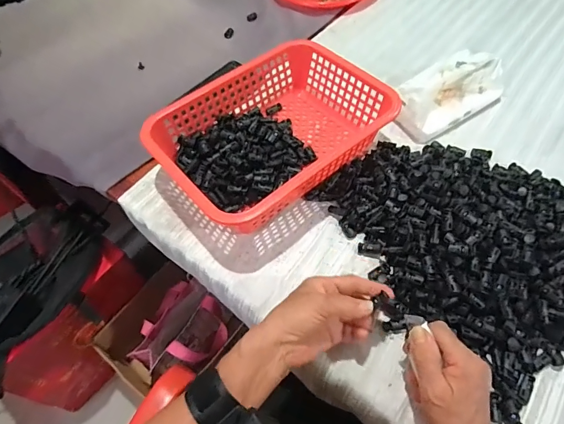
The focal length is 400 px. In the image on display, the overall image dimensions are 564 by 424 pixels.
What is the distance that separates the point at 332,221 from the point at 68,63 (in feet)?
1.776

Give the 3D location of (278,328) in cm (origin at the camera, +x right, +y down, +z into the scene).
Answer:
(-0.3, 10.6, 36.4)

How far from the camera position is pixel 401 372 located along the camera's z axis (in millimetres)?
406

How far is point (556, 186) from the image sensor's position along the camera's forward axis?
1.623 ft

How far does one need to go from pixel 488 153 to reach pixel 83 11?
778mm

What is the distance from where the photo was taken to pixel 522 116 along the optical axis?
58.9 cm

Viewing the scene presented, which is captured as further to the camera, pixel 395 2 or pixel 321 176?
pixel 395 2

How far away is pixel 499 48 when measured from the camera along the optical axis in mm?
683

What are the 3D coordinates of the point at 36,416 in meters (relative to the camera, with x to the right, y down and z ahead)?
(-0.508, 0.422, 0.827)

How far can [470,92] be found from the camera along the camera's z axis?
1.927ft

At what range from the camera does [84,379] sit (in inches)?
32.12

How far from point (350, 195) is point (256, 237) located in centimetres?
13.2

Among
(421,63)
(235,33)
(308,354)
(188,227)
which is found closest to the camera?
(308,354)

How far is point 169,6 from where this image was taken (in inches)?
30.69

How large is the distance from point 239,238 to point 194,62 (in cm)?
37.0

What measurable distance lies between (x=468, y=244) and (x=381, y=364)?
15.8 centimetres

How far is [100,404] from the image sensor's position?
2.864 ft

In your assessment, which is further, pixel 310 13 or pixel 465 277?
pixel 310 13

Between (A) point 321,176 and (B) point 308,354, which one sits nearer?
(B) point 308,354

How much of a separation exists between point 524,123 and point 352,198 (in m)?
0.300

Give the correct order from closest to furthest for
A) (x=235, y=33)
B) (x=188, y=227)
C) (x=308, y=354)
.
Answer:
(x=308, y=354) → (x=188, y=227) → (x=235, y=33)

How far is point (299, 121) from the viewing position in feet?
1.986

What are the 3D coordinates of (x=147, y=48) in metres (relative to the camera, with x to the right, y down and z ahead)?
(-0.242, -0.294, 0.718)
